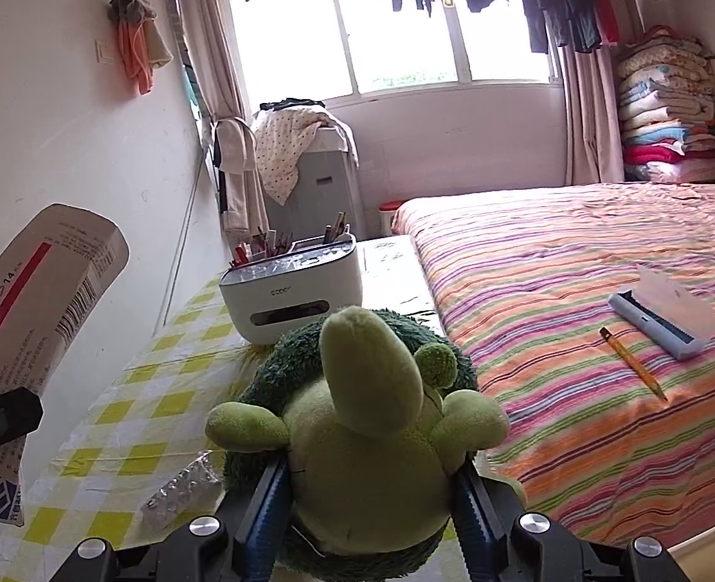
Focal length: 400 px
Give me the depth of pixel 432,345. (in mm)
117 mm
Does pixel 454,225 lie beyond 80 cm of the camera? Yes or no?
yes
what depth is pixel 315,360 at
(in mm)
127 mm
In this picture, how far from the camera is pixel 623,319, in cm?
43.3 cm
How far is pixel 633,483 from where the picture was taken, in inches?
11.1 in
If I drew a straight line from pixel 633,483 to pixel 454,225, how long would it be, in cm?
87.2 cm
